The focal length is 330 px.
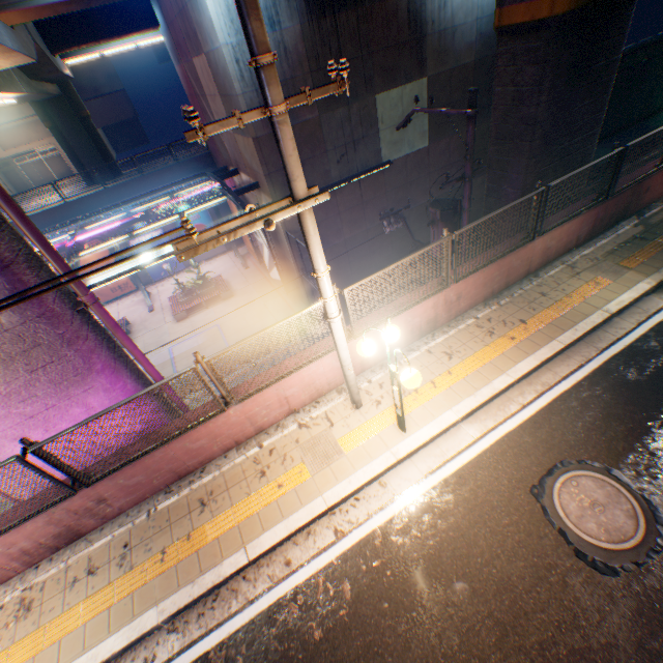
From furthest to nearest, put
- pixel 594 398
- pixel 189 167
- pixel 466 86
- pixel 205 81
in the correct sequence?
pixel 189 167 → pixel 466 86 → pixel 205 81 → pixel 594 398

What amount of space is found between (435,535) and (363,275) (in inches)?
663

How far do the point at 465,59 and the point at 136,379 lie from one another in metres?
20.4

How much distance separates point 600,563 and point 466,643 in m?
2.02

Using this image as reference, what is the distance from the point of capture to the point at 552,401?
6023mm

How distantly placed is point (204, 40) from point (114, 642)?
18.2m

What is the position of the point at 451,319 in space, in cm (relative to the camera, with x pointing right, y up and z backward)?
(278, 28, -771)

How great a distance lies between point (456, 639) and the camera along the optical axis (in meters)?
4.05

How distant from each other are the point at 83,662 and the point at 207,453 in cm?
298

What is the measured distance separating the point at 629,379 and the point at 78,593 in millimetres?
9909

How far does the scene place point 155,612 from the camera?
15.6 feet

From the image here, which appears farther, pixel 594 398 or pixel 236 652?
pixel 594 398

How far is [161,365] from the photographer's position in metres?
18.6

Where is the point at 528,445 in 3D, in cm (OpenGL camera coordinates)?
(330, -191, -554)

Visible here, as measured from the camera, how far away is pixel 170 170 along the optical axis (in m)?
23.0

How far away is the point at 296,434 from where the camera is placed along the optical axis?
252 inches

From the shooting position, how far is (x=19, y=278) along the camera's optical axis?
4938mm

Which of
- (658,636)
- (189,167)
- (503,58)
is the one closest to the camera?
(658,636)

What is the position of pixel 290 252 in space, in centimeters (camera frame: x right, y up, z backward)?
(-213, 413, -1728)

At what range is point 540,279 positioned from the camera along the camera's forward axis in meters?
8.18

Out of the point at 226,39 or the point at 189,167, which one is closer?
the point at 226,39

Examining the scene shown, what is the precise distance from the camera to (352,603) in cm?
452
